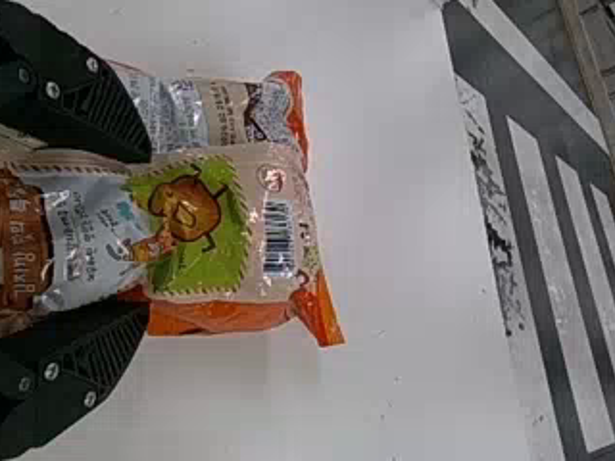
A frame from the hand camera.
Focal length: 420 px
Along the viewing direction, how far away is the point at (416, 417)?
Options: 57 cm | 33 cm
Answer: 33 cm
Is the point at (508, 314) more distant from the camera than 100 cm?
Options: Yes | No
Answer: Yes
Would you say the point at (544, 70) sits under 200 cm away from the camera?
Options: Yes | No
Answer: No
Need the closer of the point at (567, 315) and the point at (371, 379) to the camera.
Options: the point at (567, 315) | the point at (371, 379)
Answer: the point at (371, 379)
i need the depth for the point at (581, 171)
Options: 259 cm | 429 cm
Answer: 429 cm
